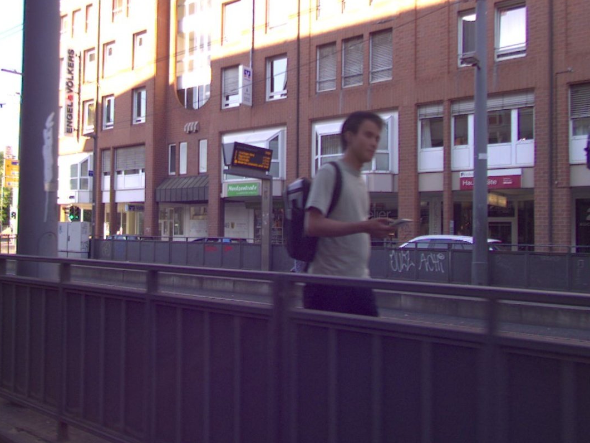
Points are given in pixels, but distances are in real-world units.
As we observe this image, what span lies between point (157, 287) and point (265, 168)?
419 cm

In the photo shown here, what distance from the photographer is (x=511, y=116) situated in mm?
25352

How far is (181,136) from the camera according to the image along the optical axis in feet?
101

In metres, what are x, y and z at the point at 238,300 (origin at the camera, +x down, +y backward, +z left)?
(1.65, -11.99, 1.25)

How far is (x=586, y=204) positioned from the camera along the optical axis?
22862mm

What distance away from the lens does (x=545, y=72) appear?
20433 mm

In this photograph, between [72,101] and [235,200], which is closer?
[235,200]

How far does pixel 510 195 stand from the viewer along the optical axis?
24.5 m

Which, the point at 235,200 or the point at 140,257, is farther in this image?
the point at 235,200

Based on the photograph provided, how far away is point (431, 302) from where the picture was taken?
419 inches

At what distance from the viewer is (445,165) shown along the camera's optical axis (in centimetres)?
2213

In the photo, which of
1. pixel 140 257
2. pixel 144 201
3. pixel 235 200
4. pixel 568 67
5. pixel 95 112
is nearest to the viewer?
pixel 140 257

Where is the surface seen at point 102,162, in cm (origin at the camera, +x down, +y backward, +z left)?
(-360, -3319, 1201)

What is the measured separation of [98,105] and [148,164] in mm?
6158

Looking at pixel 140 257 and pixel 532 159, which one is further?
pixel 532 159

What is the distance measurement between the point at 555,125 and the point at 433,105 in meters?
4.22

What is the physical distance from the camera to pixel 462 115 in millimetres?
21955

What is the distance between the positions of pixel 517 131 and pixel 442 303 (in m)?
17.8

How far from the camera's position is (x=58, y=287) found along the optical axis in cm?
1351

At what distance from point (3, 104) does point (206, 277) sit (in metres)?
8.96

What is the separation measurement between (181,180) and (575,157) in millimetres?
18595

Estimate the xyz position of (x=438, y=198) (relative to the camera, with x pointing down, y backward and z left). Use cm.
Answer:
(-99, -2544, -604)

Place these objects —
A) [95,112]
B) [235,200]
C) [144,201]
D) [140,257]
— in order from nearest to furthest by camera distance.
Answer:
1. [140,257]
2. [235,200]
3. [144,201]
4. [95,112]
